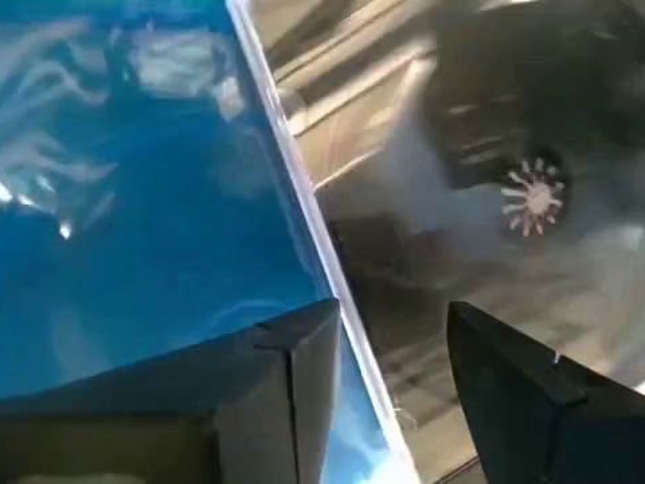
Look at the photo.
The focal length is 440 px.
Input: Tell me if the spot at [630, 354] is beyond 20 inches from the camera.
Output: No
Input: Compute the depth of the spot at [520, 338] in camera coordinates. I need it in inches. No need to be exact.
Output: About 3 inches
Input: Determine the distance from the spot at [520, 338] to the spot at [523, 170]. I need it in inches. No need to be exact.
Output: About 4 inches
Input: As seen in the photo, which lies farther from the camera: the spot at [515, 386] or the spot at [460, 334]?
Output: The spot at [460, 334]
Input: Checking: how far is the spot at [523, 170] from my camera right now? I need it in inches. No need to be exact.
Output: About 6 inches
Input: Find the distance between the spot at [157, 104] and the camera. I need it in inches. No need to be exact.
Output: About 5 inches
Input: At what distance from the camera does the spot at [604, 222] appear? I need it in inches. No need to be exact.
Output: About 7 inches
